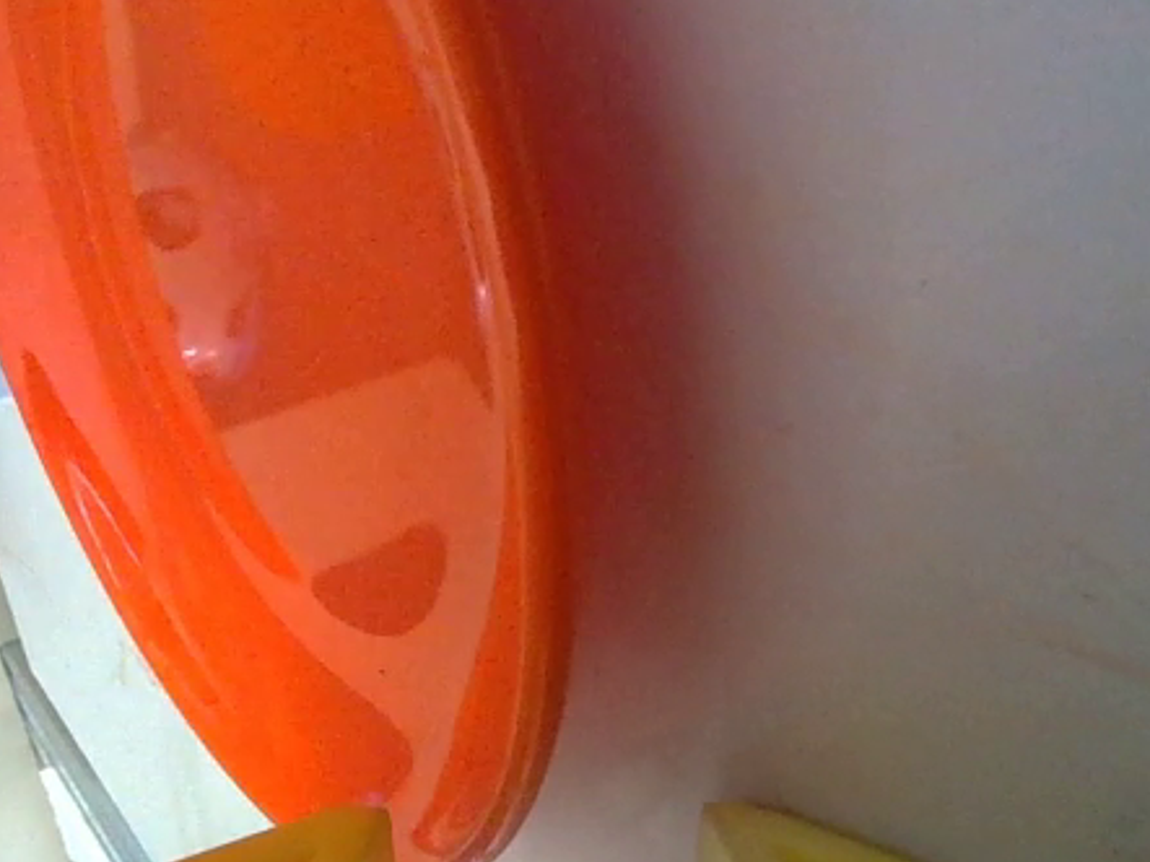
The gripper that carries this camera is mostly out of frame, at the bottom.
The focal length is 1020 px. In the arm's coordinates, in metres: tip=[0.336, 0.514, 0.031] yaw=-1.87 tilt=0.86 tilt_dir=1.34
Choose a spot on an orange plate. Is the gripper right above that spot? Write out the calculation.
Orange plate: pixel (211, 94)
Where the gripper would land: (645, 788)
Error right in the image ≈ -0.064 m
Error up in the image ≈ 0.058 m
Image right, in the arm's axes = (cos(yaw), sin(yaw)) = (cos(-1.87), sin(-1.87)) = (-0.295, -0.956)
Image up, in the arm's axes = (-sin(yaw), cos(yaw)) = (0.956, -0.295)
Move = error right × image right + error up × image up = -0.064 × (-0.295, -0.956) + 0.058 × (0.956, -0.295) = (0.074, 0.044) m
New position = tip + move = (0.336, 0.514) + (0.074, 0.044) = (0.410, 0.558) m
Length of the move = √(0.074² + 0.044²) = 0.086 m
Lined up (within 0.02 m)? 0.086 ≥ 0.02, so no
